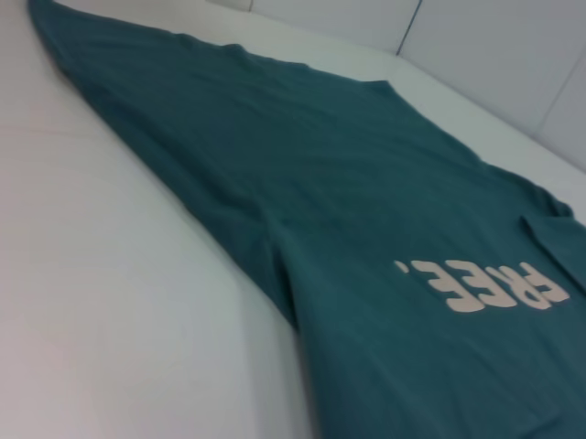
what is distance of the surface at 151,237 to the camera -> 0.321 m
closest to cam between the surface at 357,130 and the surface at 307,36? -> The surface at 357,130
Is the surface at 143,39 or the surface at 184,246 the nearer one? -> The surface at 184,246
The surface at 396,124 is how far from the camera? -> 0.738 m
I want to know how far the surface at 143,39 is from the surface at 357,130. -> 0.262 m
